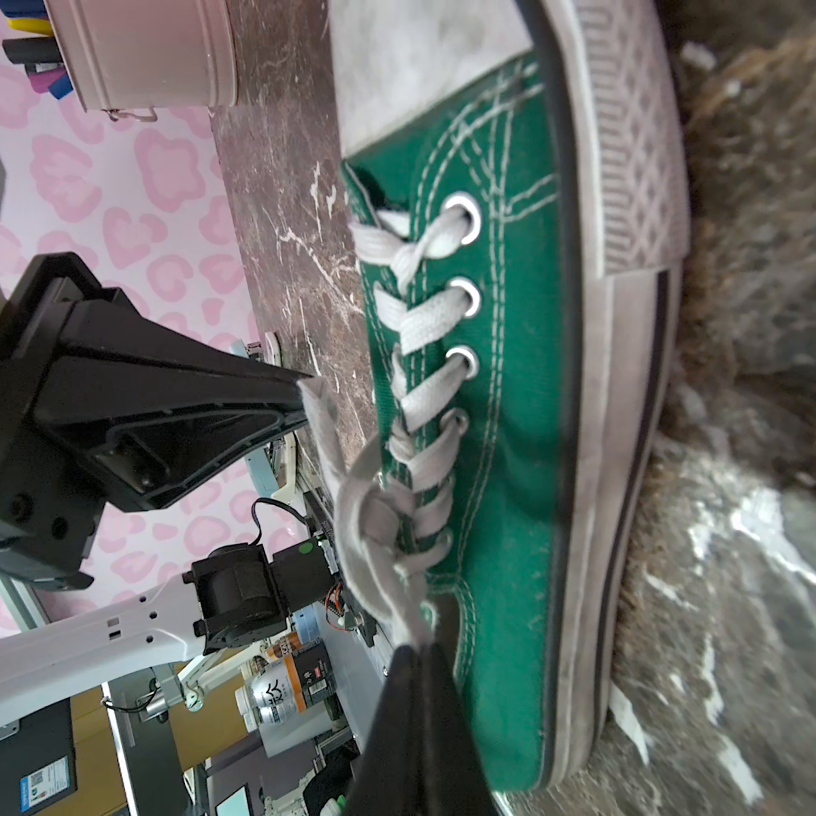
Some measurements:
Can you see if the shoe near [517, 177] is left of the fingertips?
no
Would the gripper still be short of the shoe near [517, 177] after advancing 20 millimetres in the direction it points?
yes
